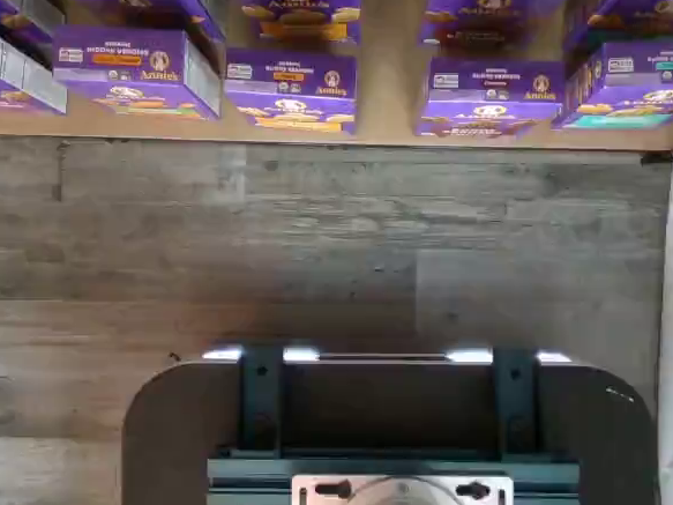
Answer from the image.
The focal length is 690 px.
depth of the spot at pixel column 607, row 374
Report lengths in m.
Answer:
0.66 meters, roughly.
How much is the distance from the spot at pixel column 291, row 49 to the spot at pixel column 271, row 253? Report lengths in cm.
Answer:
I'd say 28 centimeters.
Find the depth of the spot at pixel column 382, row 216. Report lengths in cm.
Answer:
That's 100 centimeters.
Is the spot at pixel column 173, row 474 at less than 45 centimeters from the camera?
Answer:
no
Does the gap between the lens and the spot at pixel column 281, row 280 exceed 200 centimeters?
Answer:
no
